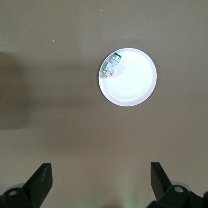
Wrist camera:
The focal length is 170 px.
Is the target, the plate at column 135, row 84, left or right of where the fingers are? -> Right.
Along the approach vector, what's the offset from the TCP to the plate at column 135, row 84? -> 39.8 cm.
